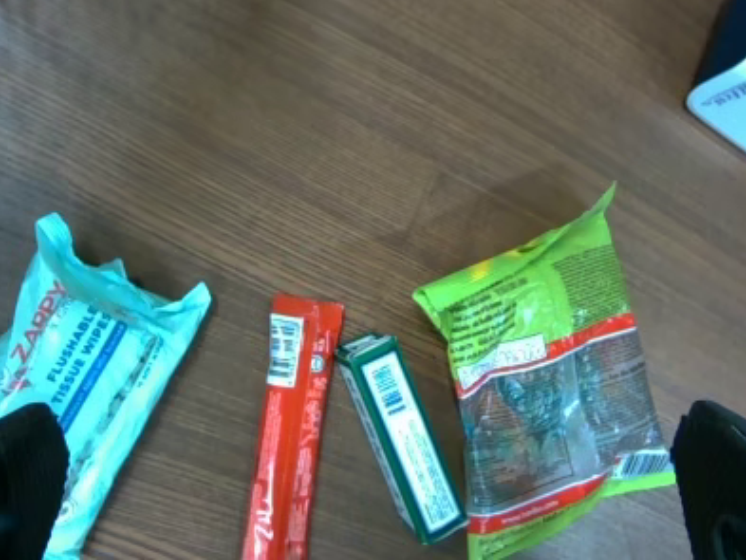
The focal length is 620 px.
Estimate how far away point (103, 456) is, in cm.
24.6
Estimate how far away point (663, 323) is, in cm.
37.9
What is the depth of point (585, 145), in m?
0.373
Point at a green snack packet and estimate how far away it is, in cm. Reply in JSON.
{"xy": [530, 314], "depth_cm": 30.3}
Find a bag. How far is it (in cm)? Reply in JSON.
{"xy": [92, 348], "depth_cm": 24.2}
